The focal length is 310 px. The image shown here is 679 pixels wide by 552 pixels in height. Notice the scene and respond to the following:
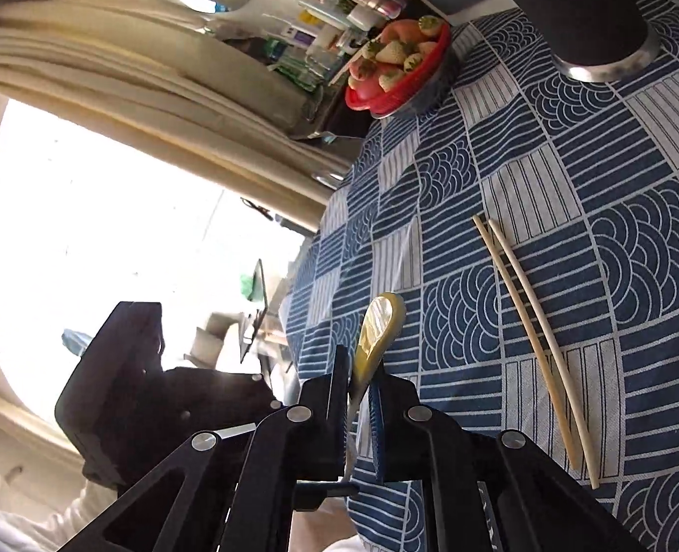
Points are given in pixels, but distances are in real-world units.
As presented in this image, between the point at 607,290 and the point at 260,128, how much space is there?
103.5 centimetres

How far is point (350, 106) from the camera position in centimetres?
35.7

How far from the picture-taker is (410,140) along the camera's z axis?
35.6cm

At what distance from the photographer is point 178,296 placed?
256.6 centimetres

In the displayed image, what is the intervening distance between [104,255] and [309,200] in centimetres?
225.8

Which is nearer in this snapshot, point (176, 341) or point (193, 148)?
point (193, 148)

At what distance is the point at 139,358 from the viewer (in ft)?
0.405

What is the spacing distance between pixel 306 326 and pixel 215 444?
1.196 feet

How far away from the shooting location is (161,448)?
13.6 cm

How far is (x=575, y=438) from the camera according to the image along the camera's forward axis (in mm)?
104

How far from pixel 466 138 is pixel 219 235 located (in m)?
2.521

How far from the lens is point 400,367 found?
9.46 inches

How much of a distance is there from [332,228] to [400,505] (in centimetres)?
38.6

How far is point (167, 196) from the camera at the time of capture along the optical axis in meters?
2.227

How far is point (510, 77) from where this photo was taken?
0.226 meters

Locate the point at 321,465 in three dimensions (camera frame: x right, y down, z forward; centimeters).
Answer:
(-0.5, 4.7, 6.7)

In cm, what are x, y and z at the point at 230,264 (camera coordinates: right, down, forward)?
(-97.4, -10.0, 262.2)

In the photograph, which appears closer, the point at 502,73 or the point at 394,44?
the point at 502,73

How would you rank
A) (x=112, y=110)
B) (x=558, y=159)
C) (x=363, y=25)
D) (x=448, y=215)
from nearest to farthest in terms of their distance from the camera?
(x=558, y=159) → (x=448, y=215) → (x=363, y=25) → (x=112, y=110)

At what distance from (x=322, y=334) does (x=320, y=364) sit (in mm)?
39

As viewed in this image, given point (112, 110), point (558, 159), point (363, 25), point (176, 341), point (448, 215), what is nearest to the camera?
point (558, 159)

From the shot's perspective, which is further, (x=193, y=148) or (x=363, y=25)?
(x=193, y=148)

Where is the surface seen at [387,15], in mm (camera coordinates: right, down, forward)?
(87, -499, 427)
